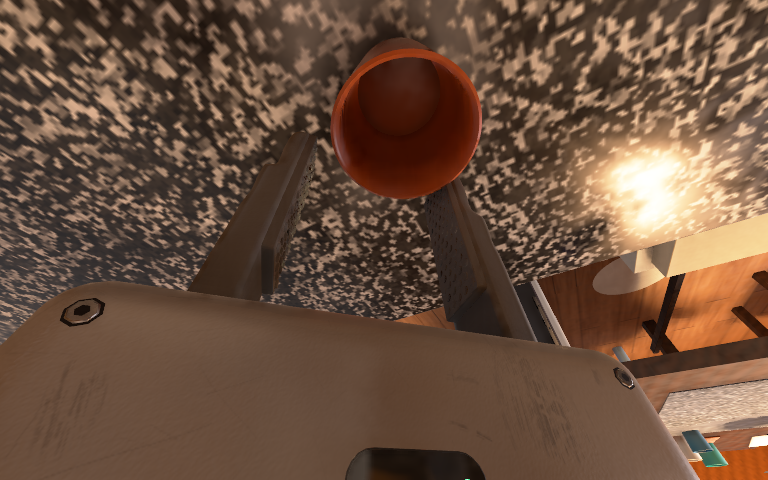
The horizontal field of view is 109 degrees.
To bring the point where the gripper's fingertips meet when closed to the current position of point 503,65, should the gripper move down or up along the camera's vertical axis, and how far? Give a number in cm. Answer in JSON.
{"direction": "up", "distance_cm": 5.0}

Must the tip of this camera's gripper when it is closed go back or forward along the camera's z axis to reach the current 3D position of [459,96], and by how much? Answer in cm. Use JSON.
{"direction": "back", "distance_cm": 3.0}

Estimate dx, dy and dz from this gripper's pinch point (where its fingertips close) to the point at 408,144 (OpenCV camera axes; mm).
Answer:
(17, -13, 7)

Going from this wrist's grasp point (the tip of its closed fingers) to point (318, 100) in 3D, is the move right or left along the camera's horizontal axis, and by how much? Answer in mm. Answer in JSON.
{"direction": "left", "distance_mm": 32}

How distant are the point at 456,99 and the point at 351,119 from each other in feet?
0.154

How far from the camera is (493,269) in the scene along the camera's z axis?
8.9 cm

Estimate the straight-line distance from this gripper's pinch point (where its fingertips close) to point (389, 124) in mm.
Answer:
28

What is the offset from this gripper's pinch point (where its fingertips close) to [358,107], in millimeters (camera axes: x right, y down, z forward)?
(-9, -30, 1)

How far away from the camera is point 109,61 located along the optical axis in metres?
0.137

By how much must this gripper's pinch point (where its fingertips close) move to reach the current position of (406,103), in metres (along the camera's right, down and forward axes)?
(0.016, -0.033, 0.003)

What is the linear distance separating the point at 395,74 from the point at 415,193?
0.203ft

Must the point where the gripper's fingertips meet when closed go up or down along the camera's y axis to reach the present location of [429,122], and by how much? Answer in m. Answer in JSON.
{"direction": "up", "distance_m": 0.025}

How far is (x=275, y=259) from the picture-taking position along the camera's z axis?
7.6 centimetres

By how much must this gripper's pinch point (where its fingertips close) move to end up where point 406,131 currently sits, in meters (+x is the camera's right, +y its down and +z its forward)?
(0.017, -0.022, 0.013)

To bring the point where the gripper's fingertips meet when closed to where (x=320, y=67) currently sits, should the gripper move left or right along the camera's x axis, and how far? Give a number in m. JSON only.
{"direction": "left", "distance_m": 0.028}

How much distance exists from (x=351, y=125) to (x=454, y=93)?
47 millimetres

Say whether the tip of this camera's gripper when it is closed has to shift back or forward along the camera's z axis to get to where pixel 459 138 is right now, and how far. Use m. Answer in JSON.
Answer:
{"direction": "back", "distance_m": 0.024}

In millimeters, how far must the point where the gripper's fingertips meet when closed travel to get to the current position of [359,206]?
62

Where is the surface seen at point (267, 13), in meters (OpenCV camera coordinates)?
(-0.053, -0.102, 0.125)

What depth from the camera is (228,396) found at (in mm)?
36
